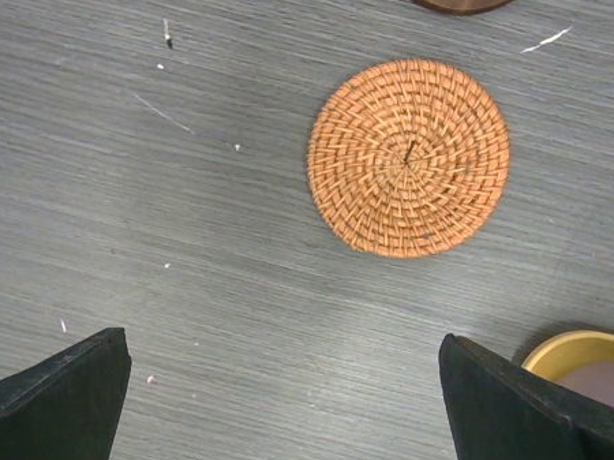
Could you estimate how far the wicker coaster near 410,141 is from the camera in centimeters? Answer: 26.3 centimeters.
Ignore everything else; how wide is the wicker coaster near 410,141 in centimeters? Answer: 9.8 centimeters.
